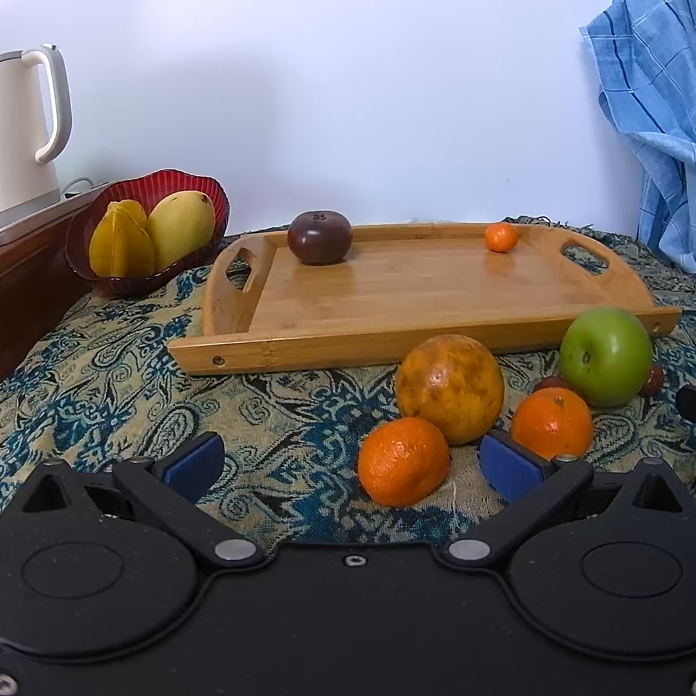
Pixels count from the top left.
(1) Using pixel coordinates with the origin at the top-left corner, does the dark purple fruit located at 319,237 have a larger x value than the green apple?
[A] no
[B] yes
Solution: A
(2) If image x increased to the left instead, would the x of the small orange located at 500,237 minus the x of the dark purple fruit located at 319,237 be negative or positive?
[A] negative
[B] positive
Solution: A
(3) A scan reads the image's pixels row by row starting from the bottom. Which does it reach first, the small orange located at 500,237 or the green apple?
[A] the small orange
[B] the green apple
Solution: B
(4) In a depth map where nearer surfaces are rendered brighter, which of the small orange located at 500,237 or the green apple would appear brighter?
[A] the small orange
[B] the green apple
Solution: B
